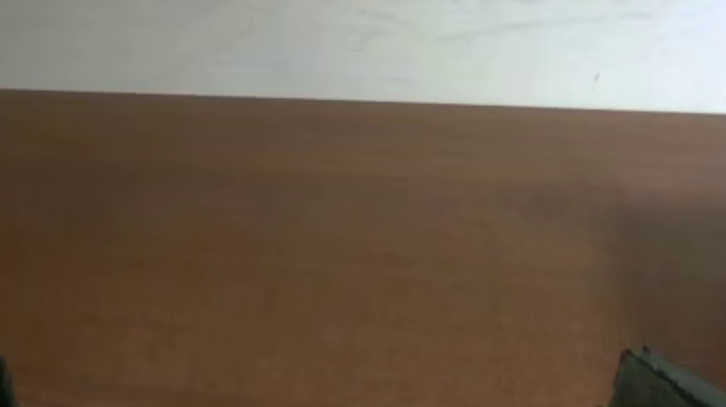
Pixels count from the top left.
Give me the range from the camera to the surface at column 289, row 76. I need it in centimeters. 63.0 cm.
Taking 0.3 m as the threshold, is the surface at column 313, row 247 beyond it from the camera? Yes.
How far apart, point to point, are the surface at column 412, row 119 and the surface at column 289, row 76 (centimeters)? 14.0 cm.
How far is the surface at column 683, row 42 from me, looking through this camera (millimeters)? 571 mm.
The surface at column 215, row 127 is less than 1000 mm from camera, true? Yes.
